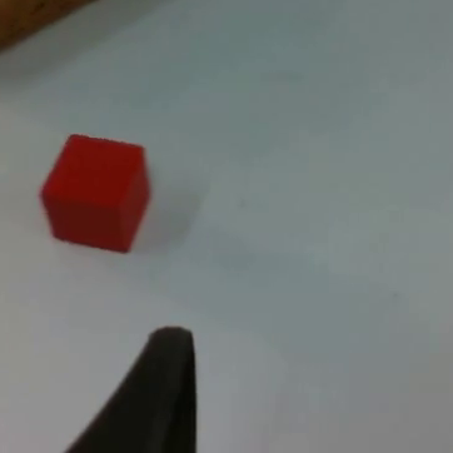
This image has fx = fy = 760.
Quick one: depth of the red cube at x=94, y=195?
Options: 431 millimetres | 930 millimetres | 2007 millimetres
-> 431 millimetres
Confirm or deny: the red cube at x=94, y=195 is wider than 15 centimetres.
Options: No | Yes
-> No
